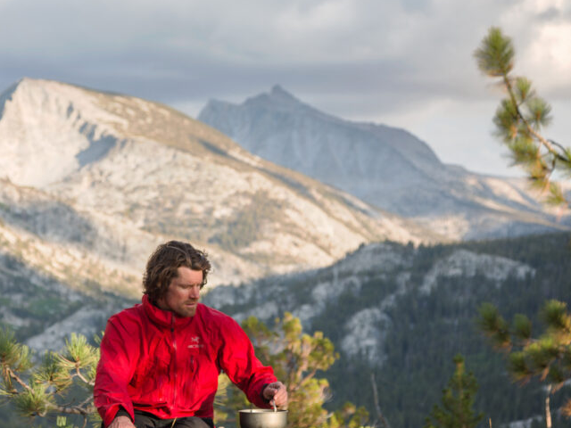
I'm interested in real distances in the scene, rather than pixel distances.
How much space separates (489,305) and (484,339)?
2.48 ft

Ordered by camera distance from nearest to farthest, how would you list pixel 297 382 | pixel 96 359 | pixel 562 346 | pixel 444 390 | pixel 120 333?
pixel 120 333 < pixel 96 359 < pixel 562 346 < pixel 297 382 < pixel 444 390

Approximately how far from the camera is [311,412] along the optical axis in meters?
17.0

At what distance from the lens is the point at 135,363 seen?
6611 millimetres

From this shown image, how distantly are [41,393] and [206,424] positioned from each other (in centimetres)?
392

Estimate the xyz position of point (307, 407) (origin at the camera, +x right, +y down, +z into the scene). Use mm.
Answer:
(516, 4619, 17042)

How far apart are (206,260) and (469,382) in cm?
2300

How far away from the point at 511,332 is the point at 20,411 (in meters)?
8.22

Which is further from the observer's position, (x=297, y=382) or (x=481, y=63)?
(x=297, y=382)

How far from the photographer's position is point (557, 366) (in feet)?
39.1

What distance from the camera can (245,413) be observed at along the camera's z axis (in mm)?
6953

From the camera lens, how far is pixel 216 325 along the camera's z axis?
7129mm

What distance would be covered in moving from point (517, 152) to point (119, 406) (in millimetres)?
8379

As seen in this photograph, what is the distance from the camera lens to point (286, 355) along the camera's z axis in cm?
1834

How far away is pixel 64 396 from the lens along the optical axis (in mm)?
11199

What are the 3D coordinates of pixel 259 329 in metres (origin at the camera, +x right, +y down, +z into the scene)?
(-0.68, 2.97, 18.32)

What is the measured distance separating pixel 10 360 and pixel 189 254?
190 inches

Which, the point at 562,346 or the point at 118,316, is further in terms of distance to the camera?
the point at 562,346

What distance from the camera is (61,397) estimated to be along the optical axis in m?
11.4

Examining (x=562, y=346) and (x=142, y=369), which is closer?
(x=142, y=369)

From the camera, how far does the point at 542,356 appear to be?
11689mm

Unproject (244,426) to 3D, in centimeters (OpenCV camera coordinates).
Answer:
(-40, 211, 704)

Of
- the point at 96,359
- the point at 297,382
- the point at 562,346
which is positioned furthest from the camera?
the point at 297,382
